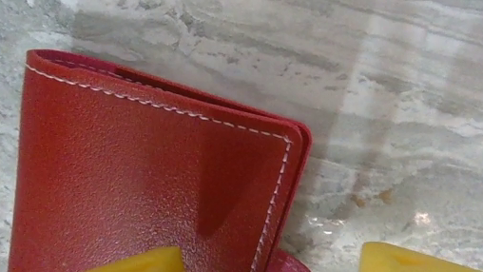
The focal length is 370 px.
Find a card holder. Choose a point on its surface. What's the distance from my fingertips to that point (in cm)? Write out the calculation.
Where the fingertips would meet: at (272, 262), depth ≈ 9.3 cm
Card holder: at (144, 179), depth ≈ 9.2 cm
Forward = object depth − fingertip depth = 9.2 − 9.3 = -0.1 cm
Right of the fingertips ≈ -3.2 cm
Down from the fingertips ≈ -2.1 cm
Distance = √(forward² + right² + down²) = √((-0.1)² + (-3.2)² + (-2.1)²) = 3.8 cm
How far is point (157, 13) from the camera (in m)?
0.102
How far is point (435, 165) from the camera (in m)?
0.103
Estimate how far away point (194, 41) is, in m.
0.102
